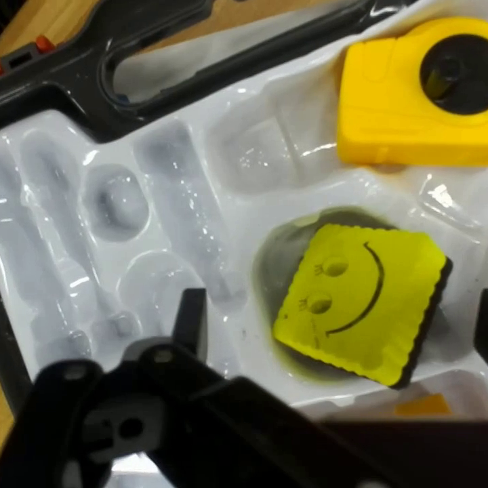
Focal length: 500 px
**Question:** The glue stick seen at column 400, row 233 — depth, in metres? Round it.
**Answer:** I can't answer that: there isn't a glue stick in the photo.

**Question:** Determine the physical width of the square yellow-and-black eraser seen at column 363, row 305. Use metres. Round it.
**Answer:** 0.05 m

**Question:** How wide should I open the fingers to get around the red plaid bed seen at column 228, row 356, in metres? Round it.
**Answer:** I can't tell, because I don't see any red plaid bed.

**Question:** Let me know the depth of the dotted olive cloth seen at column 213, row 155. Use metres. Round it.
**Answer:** I can't find the dotted olive cloth in this picture.

